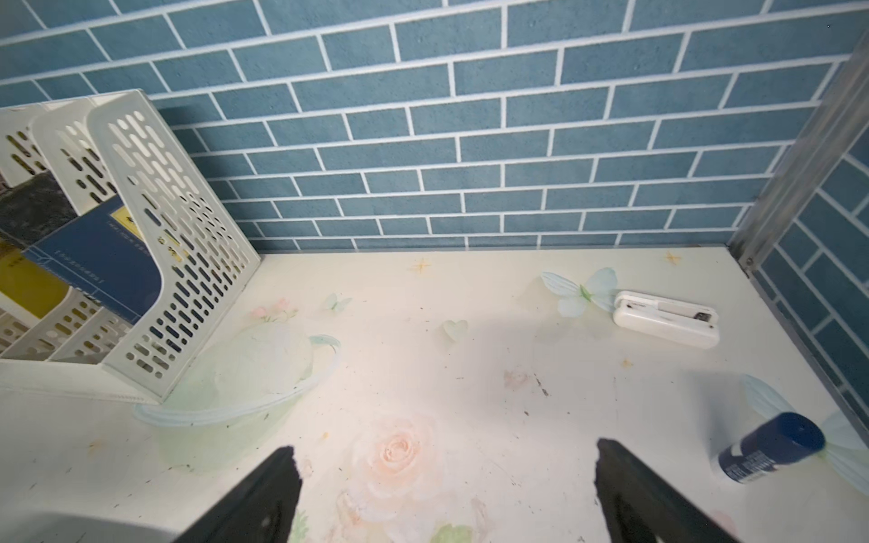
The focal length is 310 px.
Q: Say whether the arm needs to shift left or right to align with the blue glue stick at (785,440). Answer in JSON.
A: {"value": "right"}
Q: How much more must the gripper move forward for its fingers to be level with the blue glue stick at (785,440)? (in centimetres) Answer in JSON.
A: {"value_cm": 8.7}
